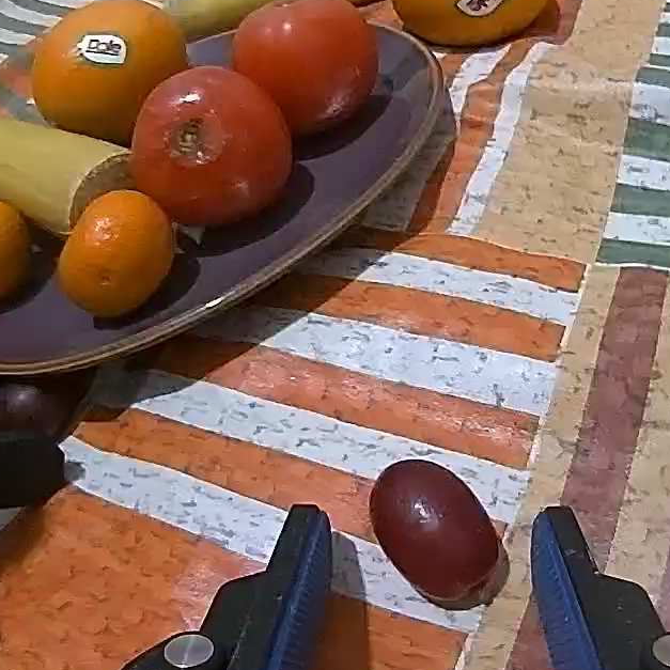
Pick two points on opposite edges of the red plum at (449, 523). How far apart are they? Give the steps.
Actual size: about 1.9 cm
Edges: (398, 569), (478, 498)
Apparent size = sqrt((478 - 398)^2 + (569 - 498)^2) = 107 px
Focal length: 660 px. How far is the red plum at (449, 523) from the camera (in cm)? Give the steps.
Depth = focal length * actual size / apparent size = 660 * 1.9 / 107 = 11.7 cm
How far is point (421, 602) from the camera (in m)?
0.12
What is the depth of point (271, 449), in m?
0.14
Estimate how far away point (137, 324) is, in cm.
16.0
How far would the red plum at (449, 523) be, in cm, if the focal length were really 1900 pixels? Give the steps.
Depth = focal length * actual size / apparent size = 1900 * 1.9 / 107 = 33.7 cm
